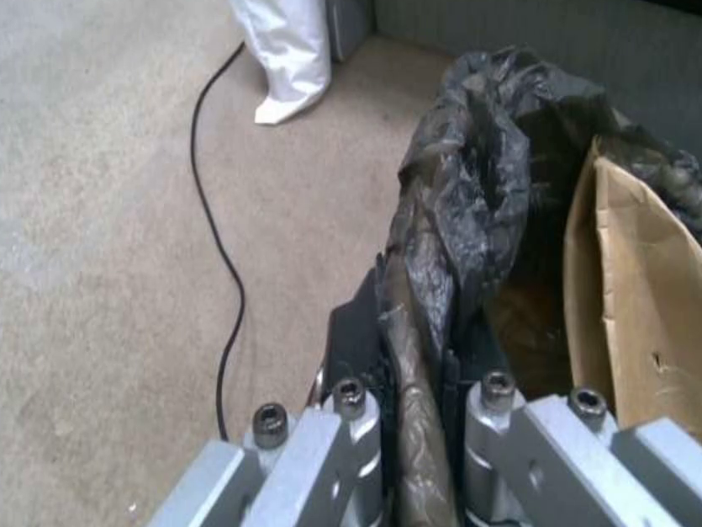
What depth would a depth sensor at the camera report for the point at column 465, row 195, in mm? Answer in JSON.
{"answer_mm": 132}

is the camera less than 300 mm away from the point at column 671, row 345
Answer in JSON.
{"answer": true}

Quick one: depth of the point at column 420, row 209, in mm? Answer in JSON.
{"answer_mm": 130}

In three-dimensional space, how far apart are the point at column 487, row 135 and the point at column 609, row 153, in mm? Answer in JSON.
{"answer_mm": 61}

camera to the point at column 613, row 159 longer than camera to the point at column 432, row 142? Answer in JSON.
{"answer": true}

